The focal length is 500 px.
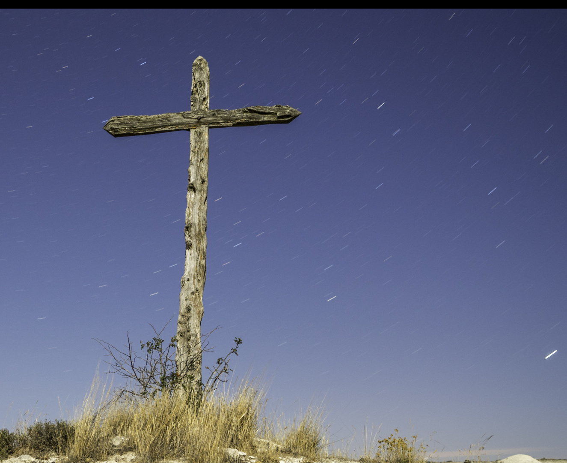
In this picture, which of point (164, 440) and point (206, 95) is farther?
point (206, 95)

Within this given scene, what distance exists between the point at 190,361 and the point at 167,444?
1453 mm

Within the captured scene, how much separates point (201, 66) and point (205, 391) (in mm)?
5587

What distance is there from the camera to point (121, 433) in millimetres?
6758

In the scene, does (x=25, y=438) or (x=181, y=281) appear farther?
(x=181, y=281)

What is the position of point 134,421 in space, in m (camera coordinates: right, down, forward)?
(-1.94, 2.47, 6.47)

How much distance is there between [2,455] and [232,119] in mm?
6000

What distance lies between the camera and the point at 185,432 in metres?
6.43

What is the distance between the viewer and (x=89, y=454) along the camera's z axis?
248 inches

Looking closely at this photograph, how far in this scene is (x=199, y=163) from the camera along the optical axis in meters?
8.45

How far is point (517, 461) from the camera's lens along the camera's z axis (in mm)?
7086

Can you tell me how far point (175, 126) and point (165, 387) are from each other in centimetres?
442

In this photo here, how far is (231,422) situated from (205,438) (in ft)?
2.80

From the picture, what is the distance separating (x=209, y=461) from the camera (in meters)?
6.00

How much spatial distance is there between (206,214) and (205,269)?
905mm

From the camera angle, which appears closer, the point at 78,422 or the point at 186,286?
the point at 78,422

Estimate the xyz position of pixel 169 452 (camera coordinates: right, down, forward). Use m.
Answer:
(-1.44, 2.79, 6.28)

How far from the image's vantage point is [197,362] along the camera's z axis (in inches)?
298

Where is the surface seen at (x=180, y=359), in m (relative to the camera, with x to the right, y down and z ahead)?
(-1.57, 1.96, 7.59)

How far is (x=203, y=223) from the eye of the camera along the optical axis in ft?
27.0

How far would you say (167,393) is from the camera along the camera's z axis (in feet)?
22.7
